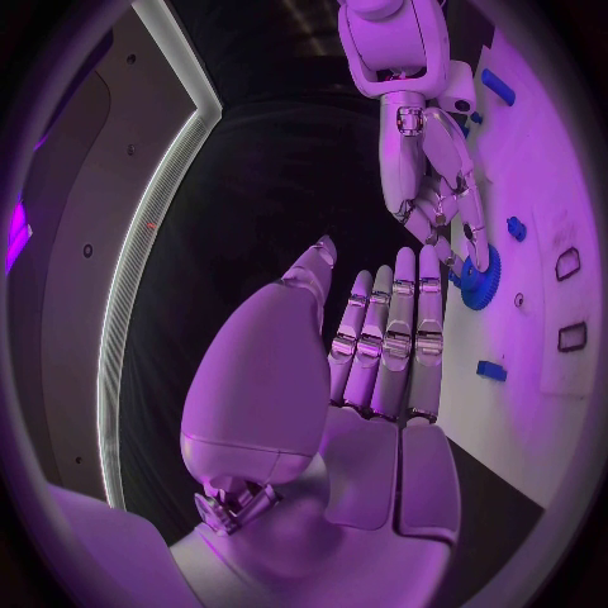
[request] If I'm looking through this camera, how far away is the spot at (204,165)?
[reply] Roughly 94.3 cm.
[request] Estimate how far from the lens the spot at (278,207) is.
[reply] Roughly 72.6 cm.
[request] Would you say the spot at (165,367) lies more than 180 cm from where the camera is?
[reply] No.
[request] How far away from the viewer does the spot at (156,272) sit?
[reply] Roughly 88.0 cm.
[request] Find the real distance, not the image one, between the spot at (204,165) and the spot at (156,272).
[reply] Roughly 68.8 cm.
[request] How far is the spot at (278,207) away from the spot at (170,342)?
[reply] Roughly 80.7 cm.
